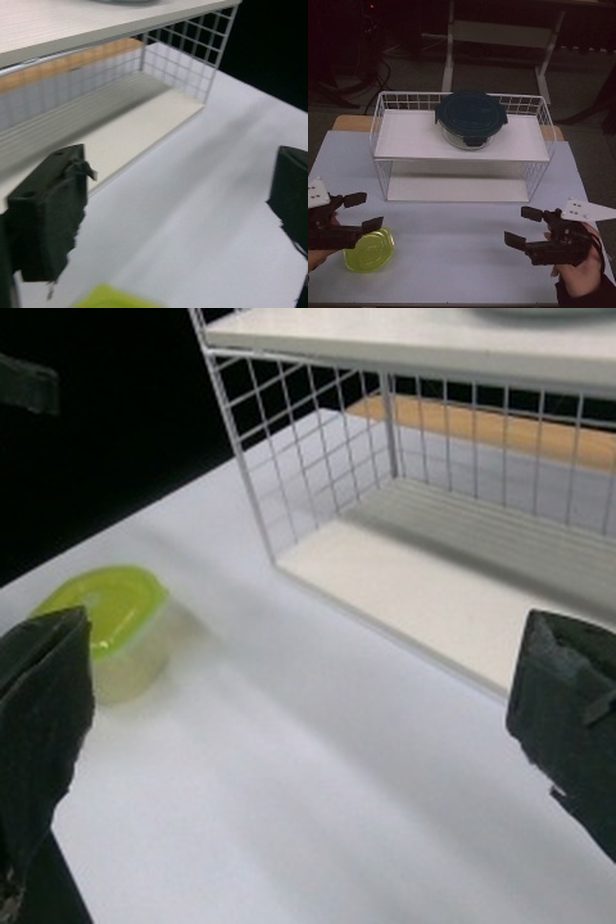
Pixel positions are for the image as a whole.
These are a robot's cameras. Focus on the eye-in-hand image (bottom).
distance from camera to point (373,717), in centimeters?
About 34.8cm.

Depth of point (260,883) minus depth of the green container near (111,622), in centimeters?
About -9.0cm.

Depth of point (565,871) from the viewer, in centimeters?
About 26.5cm.

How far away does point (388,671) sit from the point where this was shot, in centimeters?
About 37.4cm.

